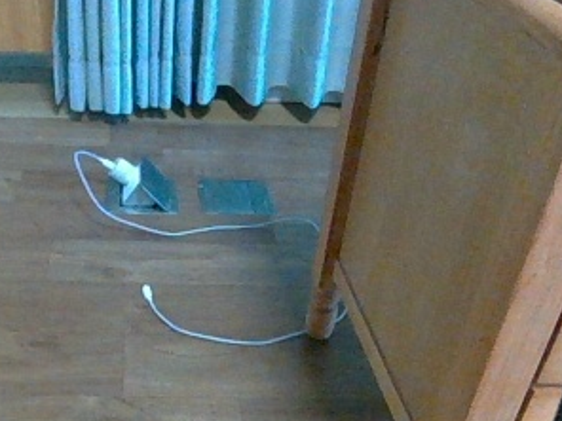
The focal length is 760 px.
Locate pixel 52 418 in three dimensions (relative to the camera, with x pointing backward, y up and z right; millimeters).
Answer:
(-828, -238, -260)

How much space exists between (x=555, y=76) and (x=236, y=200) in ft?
3.074

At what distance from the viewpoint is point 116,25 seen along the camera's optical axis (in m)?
1.501

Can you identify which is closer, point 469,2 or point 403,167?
point 469,2

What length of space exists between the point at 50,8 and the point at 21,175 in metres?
0.415

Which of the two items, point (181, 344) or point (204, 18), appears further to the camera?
point (204, 18)

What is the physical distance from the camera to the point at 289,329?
3.400 feet

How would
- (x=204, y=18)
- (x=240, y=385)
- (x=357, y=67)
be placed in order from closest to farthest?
(x=357, y=67) < (x=240, y=385) < (x=204, y=18)

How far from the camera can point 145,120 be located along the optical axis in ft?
5.402

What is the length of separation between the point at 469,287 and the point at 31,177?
0.987 m

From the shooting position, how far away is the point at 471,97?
1.860 ft

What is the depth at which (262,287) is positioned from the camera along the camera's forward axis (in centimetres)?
111.9

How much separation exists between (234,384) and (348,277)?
19.0 centimetres

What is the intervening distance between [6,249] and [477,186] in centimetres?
80.0

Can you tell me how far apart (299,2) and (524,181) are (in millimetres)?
1264

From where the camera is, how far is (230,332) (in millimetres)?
1012

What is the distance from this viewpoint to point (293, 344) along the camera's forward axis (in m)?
1.007

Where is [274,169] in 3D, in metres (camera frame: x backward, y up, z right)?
(-1.494, 0.078, -0.016)

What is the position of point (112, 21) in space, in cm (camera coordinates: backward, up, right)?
(-149.5, 37.3, -33.2)

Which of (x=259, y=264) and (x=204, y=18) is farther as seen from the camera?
(x=204, y=18)

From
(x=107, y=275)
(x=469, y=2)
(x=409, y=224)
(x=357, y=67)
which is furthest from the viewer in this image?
(x=107, y=275)

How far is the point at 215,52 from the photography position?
1654 millimetres

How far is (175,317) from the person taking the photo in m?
1.027
